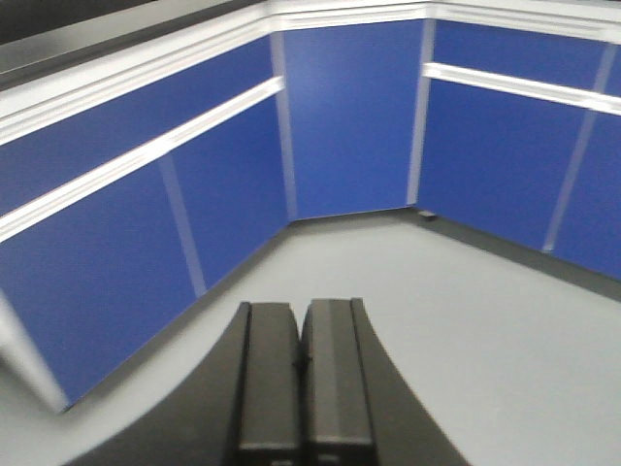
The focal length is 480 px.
Tell me which of the surface at column 299, row 91 and the surface at column 463, row 238 sits nearer to the lens.
surface at column 299, row 91
Compare the depth of the surface at column 307, row 224 and the surface at column 127, row 390; which is closer to the camera?
surface at column 127, row 390
Does the surface at column 107, row 127 or the surface at column 337, row 383 sit farther from the camera?
surface at column 107, row 127
How far away from the viewer does the surface at column 59, row 80 sit (mm)? Number only.
753
